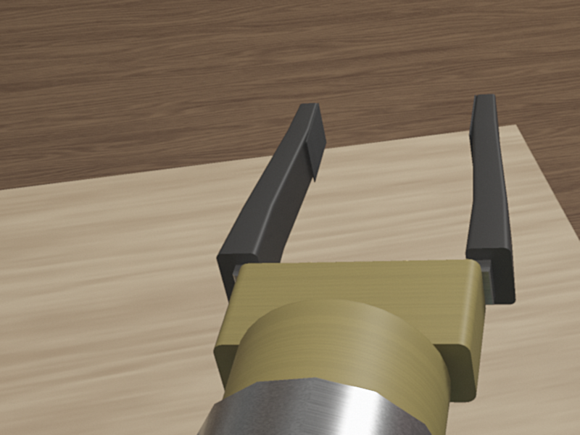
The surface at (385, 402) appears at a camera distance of 39 cm.
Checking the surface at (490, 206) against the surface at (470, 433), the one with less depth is the surface at (490, 206).
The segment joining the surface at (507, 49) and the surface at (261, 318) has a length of 204 cm.
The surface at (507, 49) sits 240 cm from the camera.
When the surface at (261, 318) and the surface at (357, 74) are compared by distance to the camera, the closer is the surface at (261, 318).
